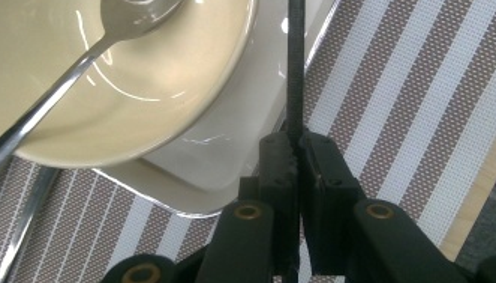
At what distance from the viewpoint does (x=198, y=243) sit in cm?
17.5

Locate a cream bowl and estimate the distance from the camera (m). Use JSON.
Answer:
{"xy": [33, 59], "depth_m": 0.143}

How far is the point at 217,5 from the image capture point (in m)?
0.15

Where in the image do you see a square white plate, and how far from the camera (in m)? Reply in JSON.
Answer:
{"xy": [246, 142], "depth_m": 0.165}

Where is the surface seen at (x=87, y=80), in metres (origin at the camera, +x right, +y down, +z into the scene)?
(-0.076, -0.029, 0.157)

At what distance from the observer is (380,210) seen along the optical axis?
2.78 inches

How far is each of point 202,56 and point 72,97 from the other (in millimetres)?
61

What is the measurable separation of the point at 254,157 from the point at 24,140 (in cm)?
9.5

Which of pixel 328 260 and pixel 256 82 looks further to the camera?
pixel 256 82

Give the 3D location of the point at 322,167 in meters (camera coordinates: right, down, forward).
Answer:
(0.019, 0.007, 0.082)

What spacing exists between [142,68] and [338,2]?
0.10 m

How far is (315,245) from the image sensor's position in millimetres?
77

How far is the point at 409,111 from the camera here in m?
0.15

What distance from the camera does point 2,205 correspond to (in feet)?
0.64

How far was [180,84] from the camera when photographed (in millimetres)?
159

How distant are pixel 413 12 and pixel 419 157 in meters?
0.07

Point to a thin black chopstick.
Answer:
(294, 45)

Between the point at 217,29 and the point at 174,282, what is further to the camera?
the point at 217,29

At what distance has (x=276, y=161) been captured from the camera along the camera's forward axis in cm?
8.8

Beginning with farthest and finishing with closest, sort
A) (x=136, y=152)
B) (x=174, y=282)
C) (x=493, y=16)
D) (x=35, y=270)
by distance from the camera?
(x=35, y=270), (x=493, y=16), (x=136, y=152), (x=174, y=282)
